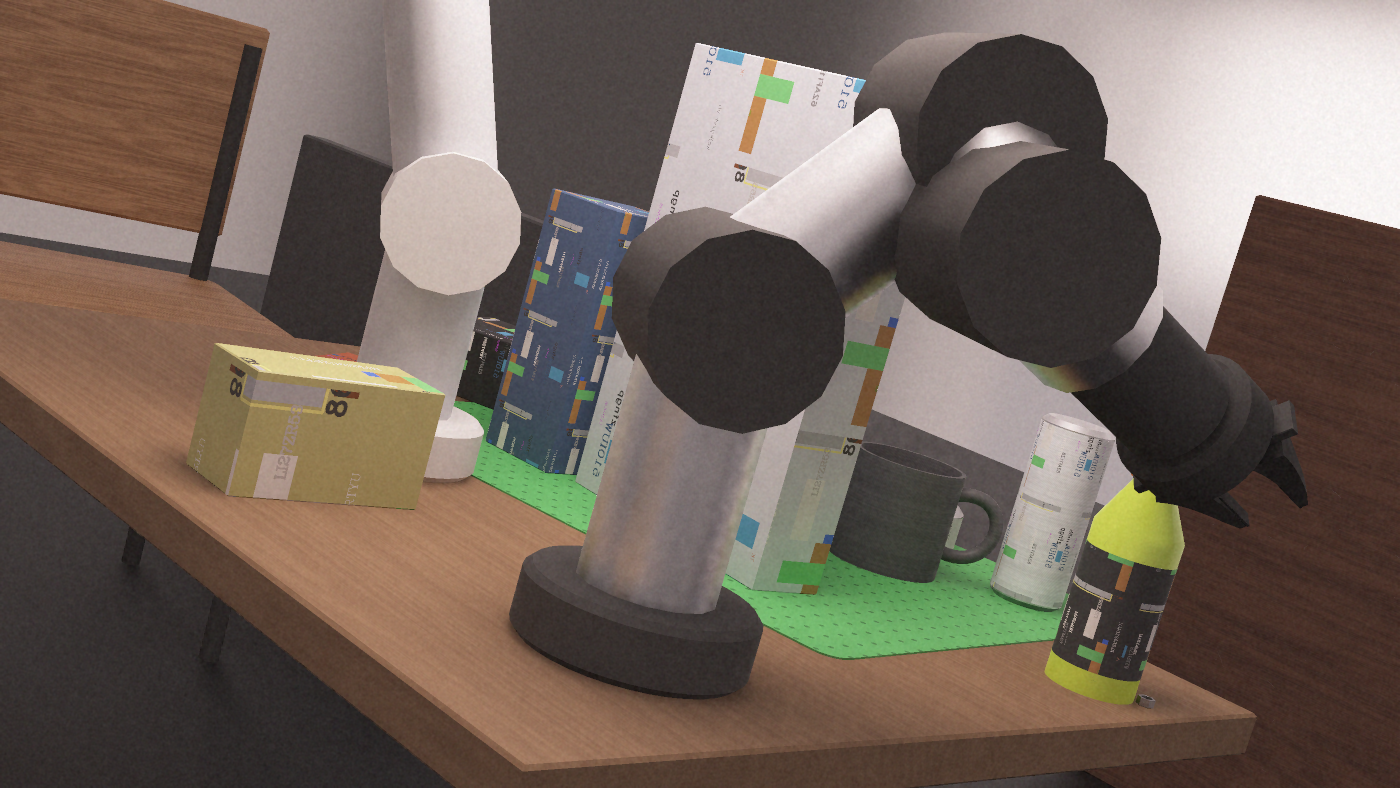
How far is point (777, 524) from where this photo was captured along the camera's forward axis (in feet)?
3.502

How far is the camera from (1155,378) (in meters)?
0.837

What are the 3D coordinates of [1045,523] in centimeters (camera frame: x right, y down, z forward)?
(24.1, 9.0, 122.6)

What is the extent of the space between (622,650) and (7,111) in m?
1.949

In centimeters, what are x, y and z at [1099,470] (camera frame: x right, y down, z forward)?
(27.9, 5.3, 122.6)

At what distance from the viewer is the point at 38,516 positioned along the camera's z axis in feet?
9.286

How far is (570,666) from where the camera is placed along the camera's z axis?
0.831 m

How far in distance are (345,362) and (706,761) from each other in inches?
15.12

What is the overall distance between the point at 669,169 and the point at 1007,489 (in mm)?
4875

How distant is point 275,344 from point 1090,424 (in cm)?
65.0

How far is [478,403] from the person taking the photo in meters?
1.411

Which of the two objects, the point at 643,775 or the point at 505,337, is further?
the point at 505,337

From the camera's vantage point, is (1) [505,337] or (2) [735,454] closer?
(2) [735,454]

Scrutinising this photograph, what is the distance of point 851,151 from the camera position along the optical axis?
33.10 inches

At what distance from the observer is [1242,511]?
95.1cm

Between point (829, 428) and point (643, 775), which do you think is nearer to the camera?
point (643, 775)

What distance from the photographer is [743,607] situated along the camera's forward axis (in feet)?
2.934
